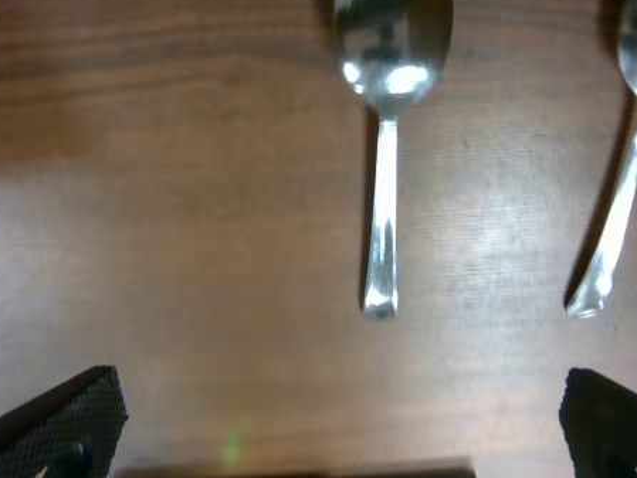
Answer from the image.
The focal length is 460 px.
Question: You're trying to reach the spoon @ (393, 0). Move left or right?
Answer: right

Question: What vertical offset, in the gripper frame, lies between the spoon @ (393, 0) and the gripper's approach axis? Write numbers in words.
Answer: up by seven centimetres

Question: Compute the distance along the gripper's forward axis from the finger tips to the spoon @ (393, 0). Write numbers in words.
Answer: eleven centimetres

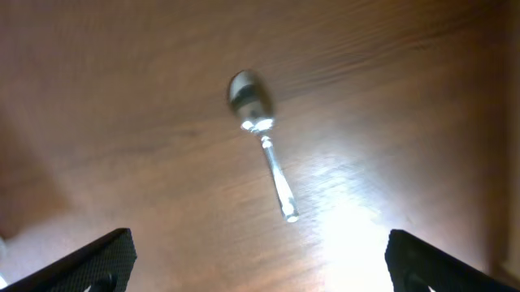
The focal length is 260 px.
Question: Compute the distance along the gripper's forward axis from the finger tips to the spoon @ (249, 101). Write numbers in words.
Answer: twenty centimetres

